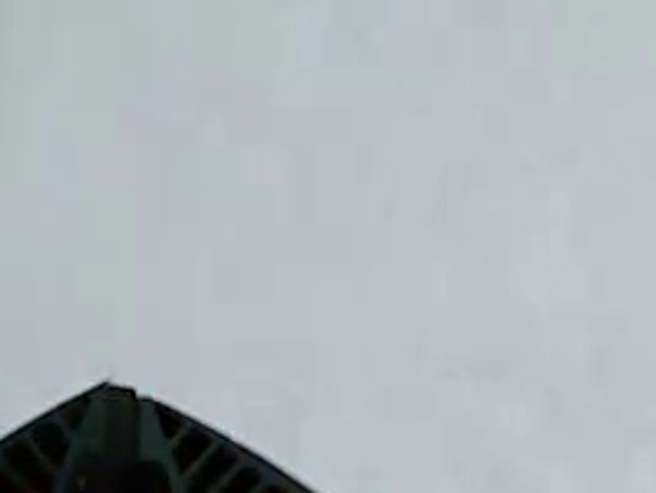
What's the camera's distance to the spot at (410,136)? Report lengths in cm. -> 17.2 cm
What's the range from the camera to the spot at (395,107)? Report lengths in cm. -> 17.0 cm
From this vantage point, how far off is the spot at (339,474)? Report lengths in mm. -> 193 mm
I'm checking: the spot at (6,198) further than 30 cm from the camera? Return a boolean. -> false
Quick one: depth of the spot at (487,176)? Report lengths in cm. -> 17.7 cm
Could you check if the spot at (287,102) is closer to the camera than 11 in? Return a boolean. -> true
